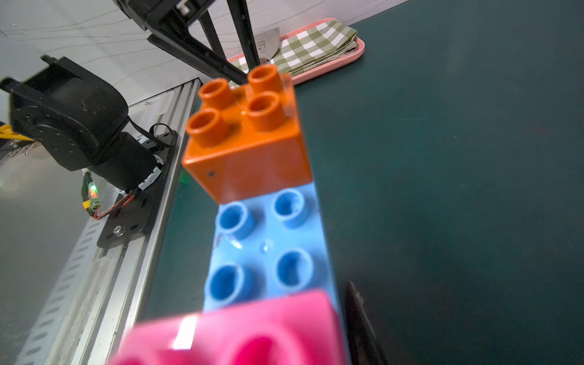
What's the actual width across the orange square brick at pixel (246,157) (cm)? ~4 cm
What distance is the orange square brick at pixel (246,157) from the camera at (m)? ~0.07 m
